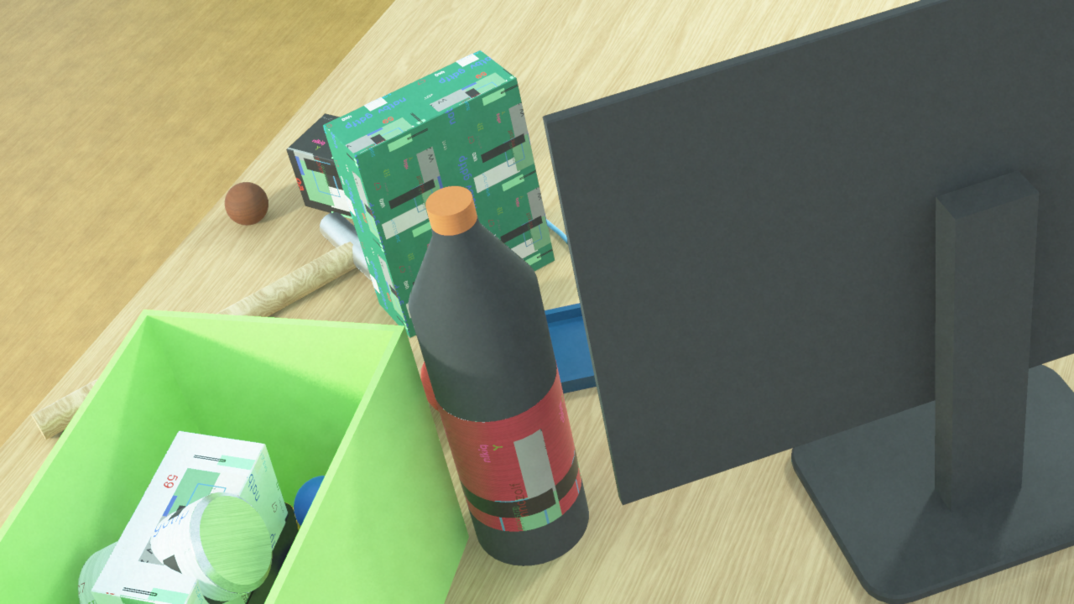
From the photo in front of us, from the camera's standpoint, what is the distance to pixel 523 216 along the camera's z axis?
4.415 ft

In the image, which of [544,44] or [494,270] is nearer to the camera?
[494,270]

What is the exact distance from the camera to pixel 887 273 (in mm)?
967

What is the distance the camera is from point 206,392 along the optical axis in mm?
1120

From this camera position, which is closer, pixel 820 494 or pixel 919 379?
pixel 919 379

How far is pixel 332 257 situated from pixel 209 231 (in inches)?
6.87

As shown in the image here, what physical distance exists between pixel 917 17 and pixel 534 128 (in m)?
0.74

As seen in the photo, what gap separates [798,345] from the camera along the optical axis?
3.229ft

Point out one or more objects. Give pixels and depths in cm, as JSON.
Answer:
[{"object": "box", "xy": [430, 154], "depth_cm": 125.6}, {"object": "bottle", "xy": [497, 387], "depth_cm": 101.3}]

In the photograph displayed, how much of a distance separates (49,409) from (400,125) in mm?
398

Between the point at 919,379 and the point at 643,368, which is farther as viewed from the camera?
the point at 919,379

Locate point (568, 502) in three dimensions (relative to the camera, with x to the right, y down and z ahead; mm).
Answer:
(23, 146, 1113)

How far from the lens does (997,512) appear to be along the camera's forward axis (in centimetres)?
108.6

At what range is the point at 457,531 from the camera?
1141 millimetres

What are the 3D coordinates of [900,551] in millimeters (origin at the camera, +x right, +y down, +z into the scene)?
(256, 176, 1075)

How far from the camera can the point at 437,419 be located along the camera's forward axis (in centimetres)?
126.6

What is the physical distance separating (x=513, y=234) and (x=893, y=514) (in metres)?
0.43

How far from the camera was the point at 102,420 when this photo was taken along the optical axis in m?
1.03
